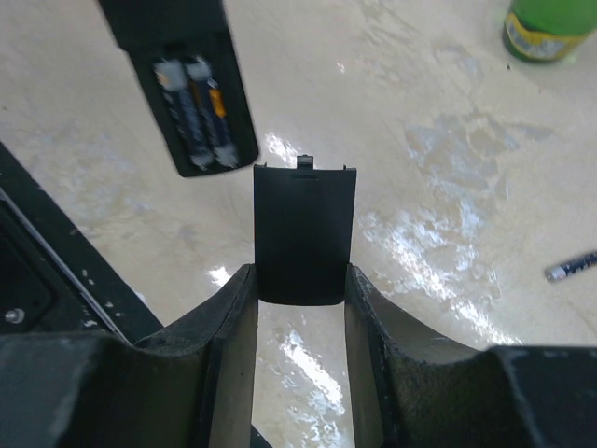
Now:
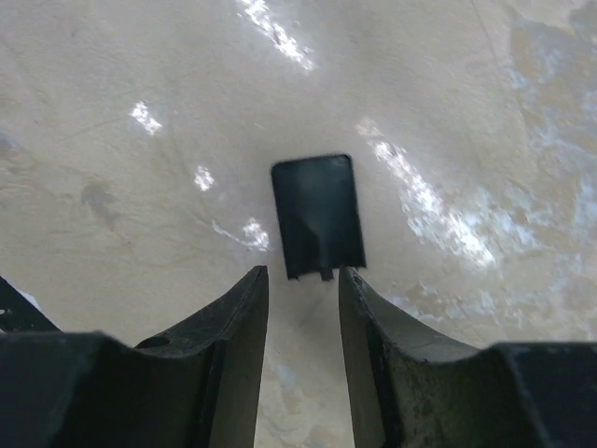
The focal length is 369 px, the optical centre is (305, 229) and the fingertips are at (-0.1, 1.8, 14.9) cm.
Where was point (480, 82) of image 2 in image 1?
[393, 156]
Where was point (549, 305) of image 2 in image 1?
[460, 280]
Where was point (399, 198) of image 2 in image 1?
[356, 220]
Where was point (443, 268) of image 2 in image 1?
[388, 260]
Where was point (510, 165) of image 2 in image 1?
[418, 197]
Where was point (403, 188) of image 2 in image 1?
[358, 214]
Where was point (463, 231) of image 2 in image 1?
[396, 237]
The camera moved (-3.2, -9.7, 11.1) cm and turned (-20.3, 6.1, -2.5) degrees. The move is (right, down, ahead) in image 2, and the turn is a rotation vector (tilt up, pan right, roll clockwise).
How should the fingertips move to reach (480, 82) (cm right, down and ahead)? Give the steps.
Same point in image 1: (393, 156)
Lens distortion: small
With the camera's turn undone = (393, 156) rotated by (20.3, -6.1, 2.5) degrees = (368, 10)
Parallax in x = 368 − 480 = -112 px
Pixels from centre = 368 − 305 = 63 px
Depth = (focal length × move right − pixels from centre × move ahead) / parallax = (369 × (-3.2) − 63 × 11.1) / (-112) = (-1180.8 − 699.3) / (-112) = -1880.1 / (-112) = 16.8 cm
Right of the camera ≈ 8.1 cm
Down from the camera ≈ -6.8 cm
Offset = (right, down, depth) − fingertips = (8.1, -6.8, 16.8) − (-0.1, 1.8, 14.9) = (8.2, -8.6, 1.9) cm
Between the fingers? no
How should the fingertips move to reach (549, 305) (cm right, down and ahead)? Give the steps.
Same point in image 1: (460, 280)
Lens distortion: small
With the camera's turn undone = (460, 280) rotated by (20.3, -6.1, 2.5) degrees = (417, 154)
Parallax in y = 154 − 305 = -151 px
Pixels from centre = 154 − 229 = -75 px
Depth = (focal length × move down − pixels from centre × move ahead) / parallax = (369 × (-9.7) − (-75) × 11.1) / (-151) = (-3579.3 − (-832.5)) / (-151) = -2746.8 / (-151) = 18.2 cm
Right of the camera ≈ 12.2 cm
Down from the camera ≈ 3.8 cm
Offset = (right, down, depth) − fingertips = (12.2, 3.8, 18.2) − (-0.1, 1.8, 14.9) = (12.3, 2.0, 3.3) cm
Between the fingers? no
